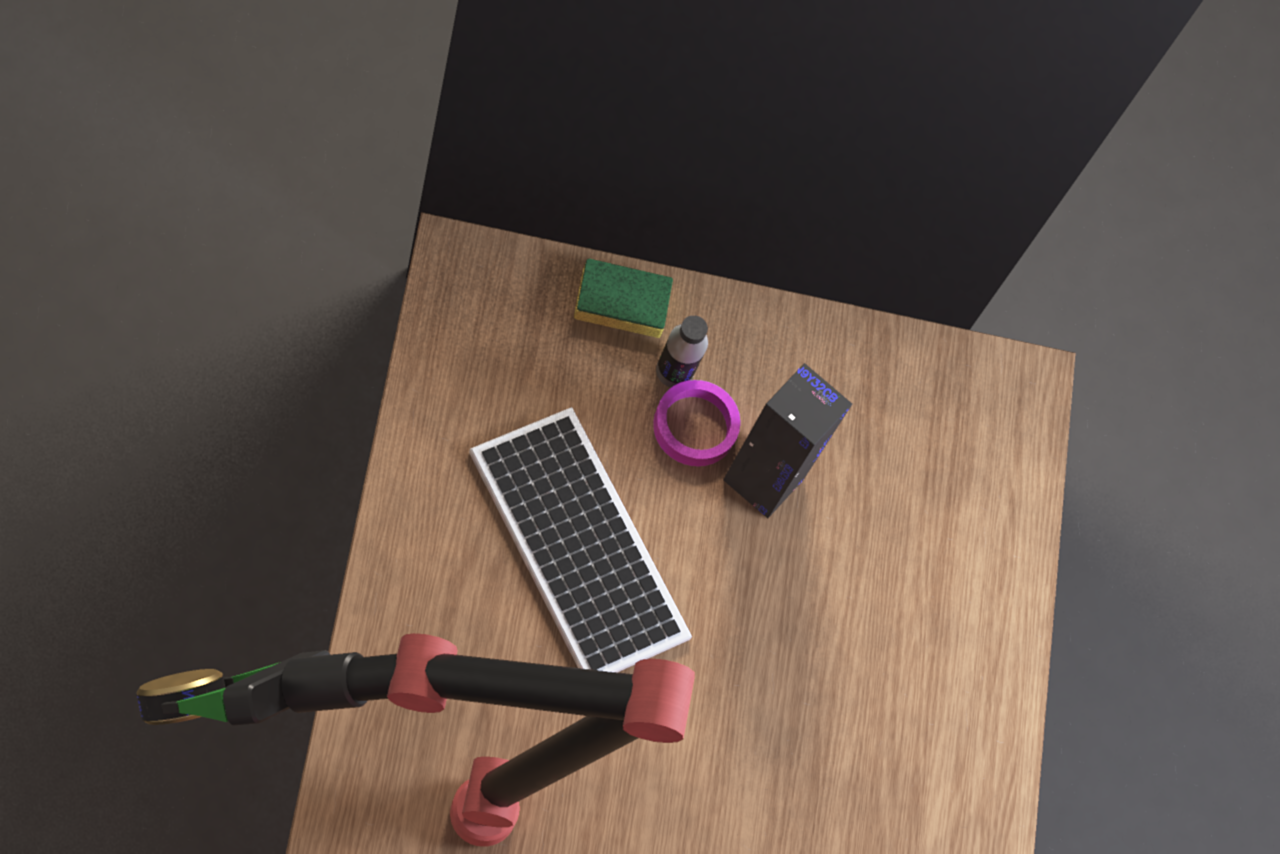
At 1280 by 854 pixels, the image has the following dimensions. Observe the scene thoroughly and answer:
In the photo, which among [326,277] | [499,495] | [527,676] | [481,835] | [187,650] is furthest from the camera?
[326,277]

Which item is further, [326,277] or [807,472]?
[326,277]

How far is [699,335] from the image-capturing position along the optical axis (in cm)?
270.7

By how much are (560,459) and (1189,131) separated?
1.72m

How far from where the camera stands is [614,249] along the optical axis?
3.49 meters

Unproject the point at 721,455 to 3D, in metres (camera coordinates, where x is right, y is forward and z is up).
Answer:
(0.094, 2.770, -0.033)

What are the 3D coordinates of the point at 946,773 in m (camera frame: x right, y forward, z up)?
(0.341, 2.688, -0.386)

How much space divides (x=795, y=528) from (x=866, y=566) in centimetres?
9.2

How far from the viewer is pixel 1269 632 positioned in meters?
3.69

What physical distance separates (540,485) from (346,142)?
1.20 meters

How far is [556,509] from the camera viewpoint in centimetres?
271.0

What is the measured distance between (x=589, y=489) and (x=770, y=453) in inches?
8.70

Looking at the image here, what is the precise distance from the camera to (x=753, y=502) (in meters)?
2.76

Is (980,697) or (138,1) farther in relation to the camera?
(138,1)

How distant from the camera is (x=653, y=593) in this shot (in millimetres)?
2692

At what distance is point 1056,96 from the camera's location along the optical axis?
2958 mm

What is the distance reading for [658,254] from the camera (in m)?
3.48
